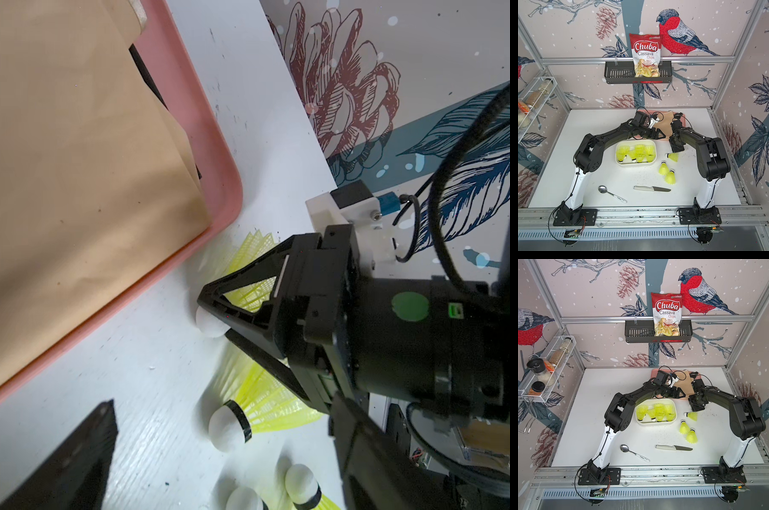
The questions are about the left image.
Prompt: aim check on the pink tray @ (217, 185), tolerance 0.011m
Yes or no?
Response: no

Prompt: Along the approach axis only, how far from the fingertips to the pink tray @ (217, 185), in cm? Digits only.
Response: 17.5

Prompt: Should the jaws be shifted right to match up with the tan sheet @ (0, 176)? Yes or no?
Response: no

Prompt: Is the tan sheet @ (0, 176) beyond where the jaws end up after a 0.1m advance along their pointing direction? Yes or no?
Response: no

